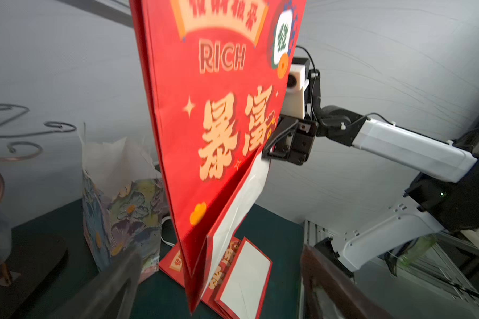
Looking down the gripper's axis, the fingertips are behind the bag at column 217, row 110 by 1.4 inches.
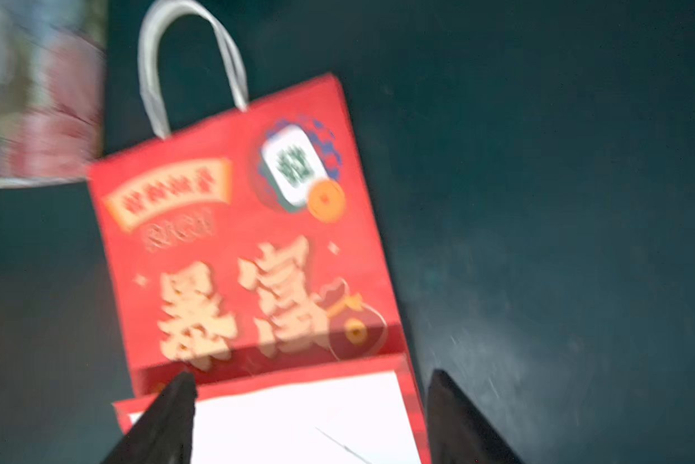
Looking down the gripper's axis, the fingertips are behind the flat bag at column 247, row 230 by 6.3 inches.
